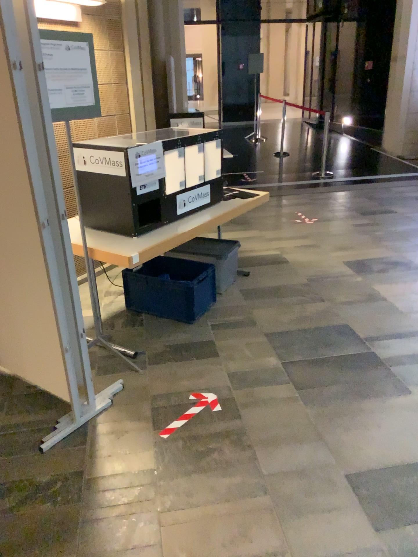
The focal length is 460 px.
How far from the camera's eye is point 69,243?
261 cm

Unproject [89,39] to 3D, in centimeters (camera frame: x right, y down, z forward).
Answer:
(-59, -116, 230)

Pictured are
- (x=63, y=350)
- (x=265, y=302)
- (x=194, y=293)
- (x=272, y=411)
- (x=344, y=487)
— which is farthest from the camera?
(x=265, y=302)

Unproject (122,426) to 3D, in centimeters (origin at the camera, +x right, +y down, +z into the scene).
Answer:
(-43, 76, 229)

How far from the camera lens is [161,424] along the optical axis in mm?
2293

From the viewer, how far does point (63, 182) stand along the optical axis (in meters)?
2.76

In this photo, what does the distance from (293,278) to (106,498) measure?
8.15ft

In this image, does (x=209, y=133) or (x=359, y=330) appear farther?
(x=209, y=133)

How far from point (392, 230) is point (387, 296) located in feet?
5.55

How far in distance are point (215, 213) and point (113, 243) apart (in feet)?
2.89

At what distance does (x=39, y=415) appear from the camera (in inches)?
93.6

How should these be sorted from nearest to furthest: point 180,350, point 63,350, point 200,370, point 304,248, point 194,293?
point 63,350, point 200,370, point 180,350, point 194,293, point 304,248

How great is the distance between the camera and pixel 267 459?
206 cm

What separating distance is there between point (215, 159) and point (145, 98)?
1400 mm

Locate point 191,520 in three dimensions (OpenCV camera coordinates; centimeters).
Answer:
(-6, 96, 179)

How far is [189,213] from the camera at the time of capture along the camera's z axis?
315 cm

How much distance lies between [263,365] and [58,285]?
4.28 feet

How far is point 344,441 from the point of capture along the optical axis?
2139 millimetres

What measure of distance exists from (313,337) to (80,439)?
5.17ft

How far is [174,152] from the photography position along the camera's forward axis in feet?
9.61

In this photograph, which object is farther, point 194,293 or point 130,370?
point 194,293

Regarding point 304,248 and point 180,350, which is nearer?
point 180,350

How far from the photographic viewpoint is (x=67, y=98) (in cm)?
226
